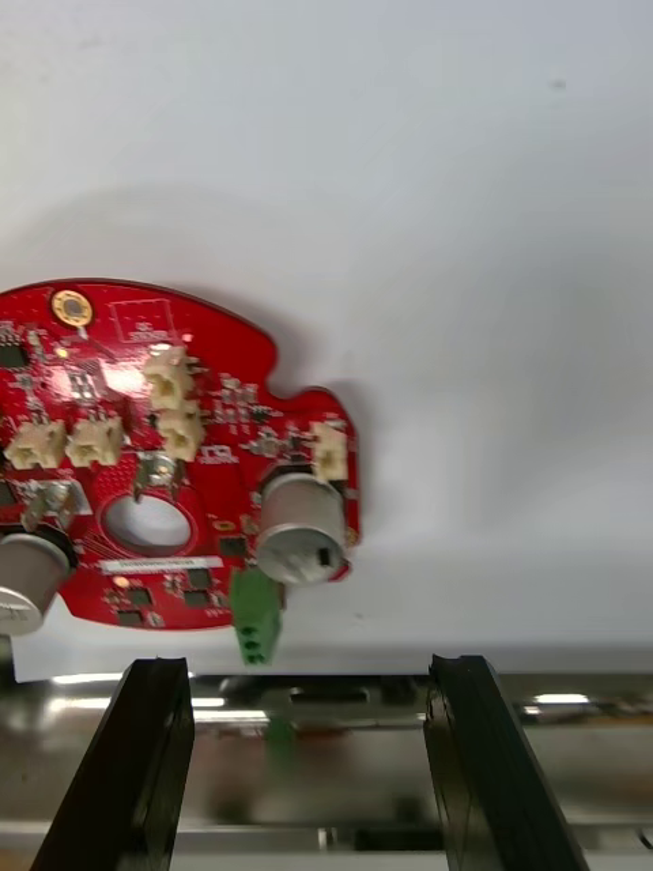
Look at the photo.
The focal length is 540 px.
Q: What's the z-distance of the red circuit board at x=245, y=433 from the camera? In cm, please.
A: 10.0 centimeters
Q: longest dimension the green connector at x=255, y=603
In cm, please.
A: 2.1 centimeters
